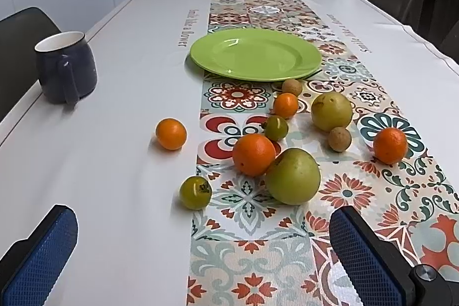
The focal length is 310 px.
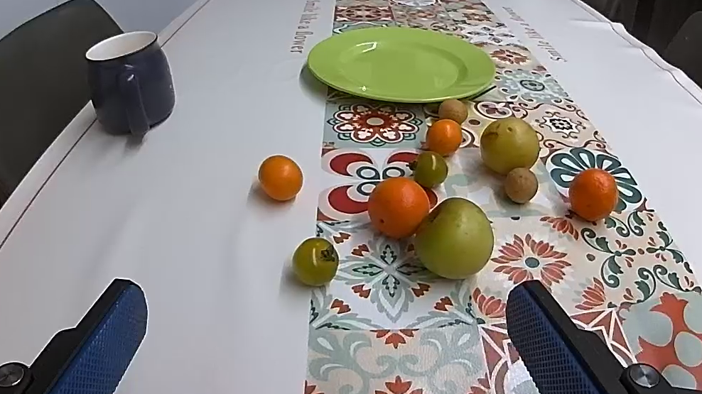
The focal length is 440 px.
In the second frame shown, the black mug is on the left.
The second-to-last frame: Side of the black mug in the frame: left.
